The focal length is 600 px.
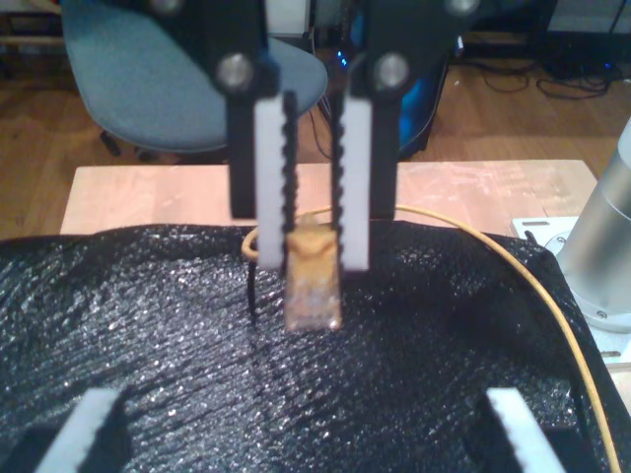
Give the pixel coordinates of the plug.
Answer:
[313, 290]

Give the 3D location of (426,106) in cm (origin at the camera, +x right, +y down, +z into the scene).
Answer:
(33.4, -40.8, 183.5)

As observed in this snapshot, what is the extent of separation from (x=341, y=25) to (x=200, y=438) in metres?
1.752

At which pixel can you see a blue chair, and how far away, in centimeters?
(168,90), 126.3 centimeters

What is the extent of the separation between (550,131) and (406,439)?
2.050 metres

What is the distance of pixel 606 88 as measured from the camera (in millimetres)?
2438

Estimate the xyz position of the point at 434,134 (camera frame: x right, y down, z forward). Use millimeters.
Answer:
(418, -379, 2140)

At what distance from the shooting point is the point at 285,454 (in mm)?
376

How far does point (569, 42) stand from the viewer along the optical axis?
256.8 cm

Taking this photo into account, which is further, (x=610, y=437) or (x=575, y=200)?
(x=575, y=200)

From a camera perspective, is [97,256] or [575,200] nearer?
[97,256]

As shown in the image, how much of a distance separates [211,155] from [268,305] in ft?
3.145

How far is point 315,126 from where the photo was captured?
2088 mm

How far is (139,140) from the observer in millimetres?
1171

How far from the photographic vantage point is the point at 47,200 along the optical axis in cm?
175.5

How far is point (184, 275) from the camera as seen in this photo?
46.0 centimetres

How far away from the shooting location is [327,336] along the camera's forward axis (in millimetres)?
435

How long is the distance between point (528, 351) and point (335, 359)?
144mm

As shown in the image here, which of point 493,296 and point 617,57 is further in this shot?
point 617,57
